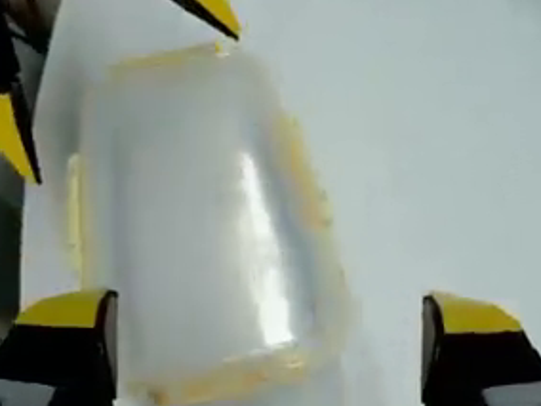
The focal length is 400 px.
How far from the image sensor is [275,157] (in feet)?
0.875

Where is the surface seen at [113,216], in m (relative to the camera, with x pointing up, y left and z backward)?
(-0.011, 0.101, -0.247)

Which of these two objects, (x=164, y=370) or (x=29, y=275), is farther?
(x=29, y=275)

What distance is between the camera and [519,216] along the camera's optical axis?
0.791ft

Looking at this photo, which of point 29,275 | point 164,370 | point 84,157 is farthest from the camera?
point 84,157

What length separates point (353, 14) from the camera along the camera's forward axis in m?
0.333

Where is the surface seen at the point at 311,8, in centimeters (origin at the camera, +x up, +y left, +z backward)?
(17.6, -3.9, -33.7)

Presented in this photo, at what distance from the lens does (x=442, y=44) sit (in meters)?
0.315

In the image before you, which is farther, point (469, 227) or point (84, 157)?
point (84, 157)

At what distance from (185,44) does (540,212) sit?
312 millimetres

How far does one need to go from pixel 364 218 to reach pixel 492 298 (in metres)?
0.098

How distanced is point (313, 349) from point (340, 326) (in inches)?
0.77

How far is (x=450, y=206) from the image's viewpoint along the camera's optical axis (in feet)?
0.810

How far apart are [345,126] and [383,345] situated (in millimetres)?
150

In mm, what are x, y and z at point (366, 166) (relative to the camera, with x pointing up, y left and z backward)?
(23, -64, -262)

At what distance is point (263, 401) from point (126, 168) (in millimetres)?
173

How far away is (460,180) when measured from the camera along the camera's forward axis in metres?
0.256

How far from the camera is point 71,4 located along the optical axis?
0.356 meters

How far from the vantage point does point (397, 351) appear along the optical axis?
0.209m

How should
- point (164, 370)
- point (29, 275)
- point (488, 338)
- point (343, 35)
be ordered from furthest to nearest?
point (343, 35), point (29, 275), point (164, 370), point (488, 338)

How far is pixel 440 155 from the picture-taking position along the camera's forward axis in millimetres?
265

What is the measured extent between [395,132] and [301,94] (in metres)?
0.075

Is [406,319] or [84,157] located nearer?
[406,319]
